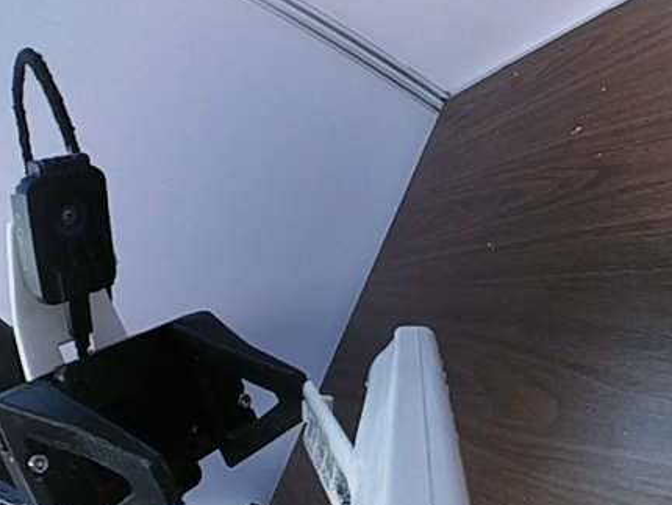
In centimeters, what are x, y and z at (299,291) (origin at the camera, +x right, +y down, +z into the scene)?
(-5.4, 5.7, 77.2)

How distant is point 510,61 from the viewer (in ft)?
2.226

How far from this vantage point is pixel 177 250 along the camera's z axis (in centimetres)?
72.3

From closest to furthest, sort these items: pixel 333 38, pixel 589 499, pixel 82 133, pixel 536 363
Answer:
pixel 589 499
pixel 536 363
pixel 82 133
pixel 333 38

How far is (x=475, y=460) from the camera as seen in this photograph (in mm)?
372

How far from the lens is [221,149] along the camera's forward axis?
0.757 meters

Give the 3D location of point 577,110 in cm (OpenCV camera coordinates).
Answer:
(23.6, -14.2, 47.2)

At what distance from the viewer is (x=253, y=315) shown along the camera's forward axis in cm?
74.8

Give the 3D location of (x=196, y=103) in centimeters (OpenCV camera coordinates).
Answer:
(-21.0, -22.0, 75.2)

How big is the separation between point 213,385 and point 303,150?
628mm

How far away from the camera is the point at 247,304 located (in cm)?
74.7

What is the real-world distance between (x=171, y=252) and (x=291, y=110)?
28.2cm

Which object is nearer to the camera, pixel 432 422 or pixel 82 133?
pixel 432 422

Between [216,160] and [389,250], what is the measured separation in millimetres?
283

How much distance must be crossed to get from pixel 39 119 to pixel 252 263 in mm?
382

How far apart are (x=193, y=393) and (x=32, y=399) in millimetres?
76

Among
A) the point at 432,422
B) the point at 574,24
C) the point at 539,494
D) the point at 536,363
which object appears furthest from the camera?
the point at 574,24

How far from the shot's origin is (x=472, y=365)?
437mm

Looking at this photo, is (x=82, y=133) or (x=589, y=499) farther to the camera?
(x=82, y=133)

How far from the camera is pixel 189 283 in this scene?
0.724m

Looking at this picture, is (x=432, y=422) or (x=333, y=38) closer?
(x=432, y=422)

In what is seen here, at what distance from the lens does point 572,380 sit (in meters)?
0.324

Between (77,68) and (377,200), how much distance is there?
50.9cm
